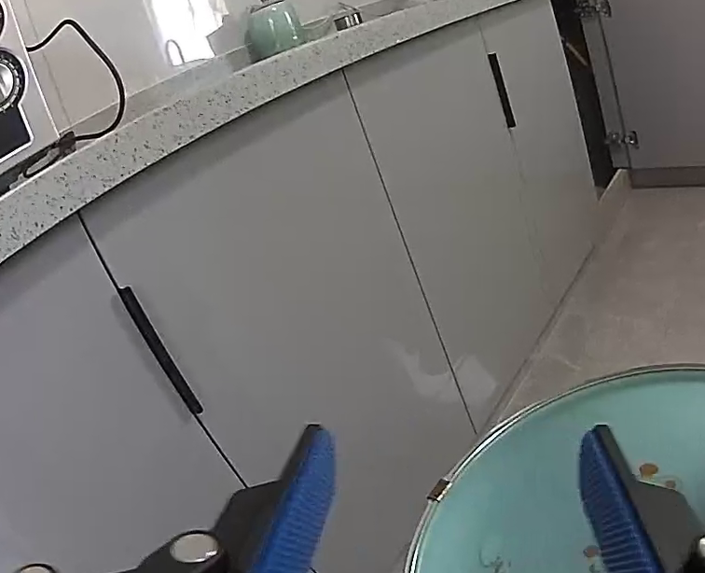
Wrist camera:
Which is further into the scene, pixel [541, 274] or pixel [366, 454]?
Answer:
pixel [541, 274]
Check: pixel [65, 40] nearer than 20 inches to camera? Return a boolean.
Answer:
false
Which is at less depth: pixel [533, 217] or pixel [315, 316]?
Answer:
pixel [315, 316]
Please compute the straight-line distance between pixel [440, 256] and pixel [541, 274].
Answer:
approximately 15.3 inches
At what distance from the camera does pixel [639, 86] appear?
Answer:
approximately 61.2 inches
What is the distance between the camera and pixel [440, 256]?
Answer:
approximately 34.9 inches
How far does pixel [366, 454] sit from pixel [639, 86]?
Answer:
approximately 57.0 inches
